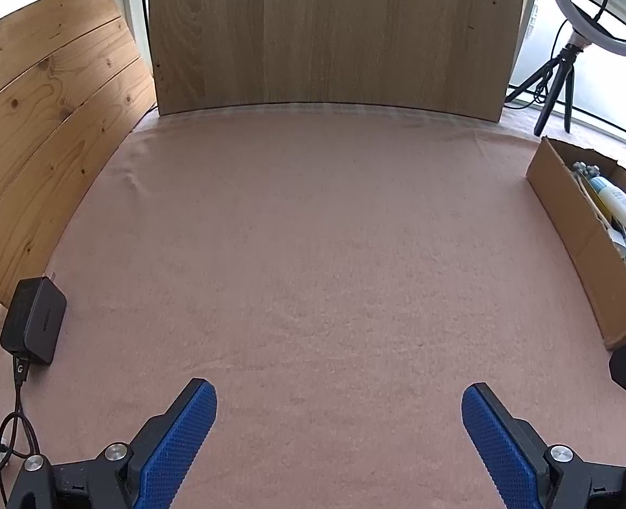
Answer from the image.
Report the depth value at point 113,131. Give it in centimetres.
38.9
What depth would a depth sensor at the camera report for point 266,36 in centimetres?
39.2
Find the depth of point 462,324. Give it in centimetres.
22.8
camera to point 574,262 distance pls
Give it in centimetres.
26.5
What distance separates point 101,265 from the camera in centimetres?
26.6
